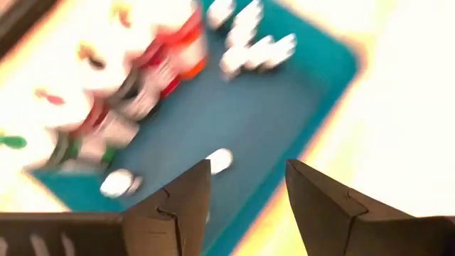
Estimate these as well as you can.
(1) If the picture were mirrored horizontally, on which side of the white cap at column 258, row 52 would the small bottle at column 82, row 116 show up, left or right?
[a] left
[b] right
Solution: [b] right
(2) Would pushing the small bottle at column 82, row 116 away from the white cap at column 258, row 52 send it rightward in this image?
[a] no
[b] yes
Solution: [a] no
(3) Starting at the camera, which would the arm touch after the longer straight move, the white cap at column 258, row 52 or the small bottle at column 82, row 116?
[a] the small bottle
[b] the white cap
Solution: [b] the white cap
